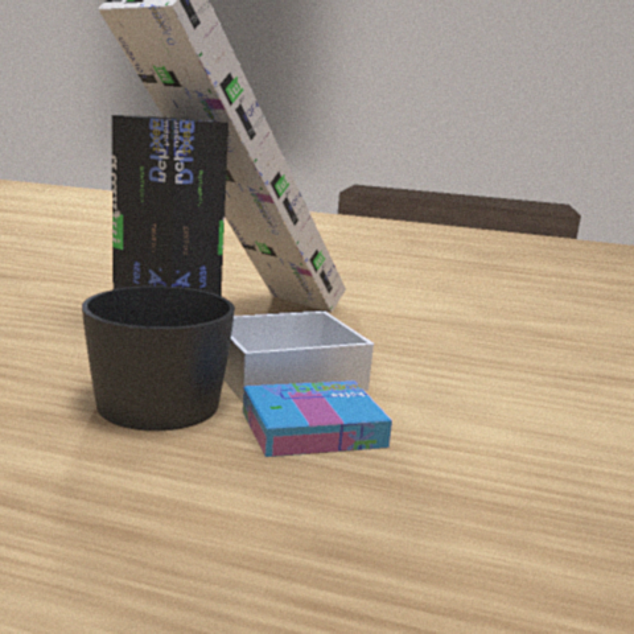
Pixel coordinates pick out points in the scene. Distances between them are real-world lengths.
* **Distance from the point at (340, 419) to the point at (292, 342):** 11.6cm
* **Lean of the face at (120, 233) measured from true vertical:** 0°
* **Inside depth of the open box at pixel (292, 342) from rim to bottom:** 2.5cm
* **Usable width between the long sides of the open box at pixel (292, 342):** 5.5cm
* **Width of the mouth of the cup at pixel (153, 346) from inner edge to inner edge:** 6.5cm
